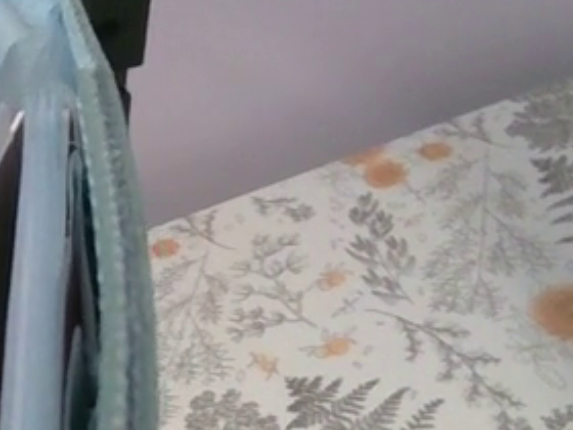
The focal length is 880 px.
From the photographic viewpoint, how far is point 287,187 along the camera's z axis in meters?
0.68

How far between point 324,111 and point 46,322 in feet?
2.09

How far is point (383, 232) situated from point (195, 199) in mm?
171

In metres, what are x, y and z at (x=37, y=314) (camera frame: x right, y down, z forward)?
(-0.022, 0.009, 0.075)

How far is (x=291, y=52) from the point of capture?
26.27 inches

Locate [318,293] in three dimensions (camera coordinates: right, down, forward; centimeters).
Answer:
(1.8, 5.2, 58.8)

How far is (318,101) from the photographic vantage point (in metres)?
0.70

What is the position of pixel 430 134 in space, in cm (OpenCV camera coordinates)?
(10.0, -5.7, 68.8)

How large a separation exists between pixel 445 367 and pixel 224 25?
0.927ft

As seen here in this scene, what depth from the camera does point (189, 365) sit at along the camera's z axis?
0.56 metres

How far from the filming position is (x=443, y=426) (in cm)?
49.4

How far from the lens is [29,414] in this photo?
69 mm

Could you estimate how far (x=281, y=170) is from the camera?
2.382 ft

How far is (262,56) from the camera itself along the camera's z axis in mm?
663

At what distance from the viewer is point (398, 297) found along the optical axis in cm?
57.1

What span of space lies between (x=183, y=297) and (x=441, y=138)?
222 millimetres
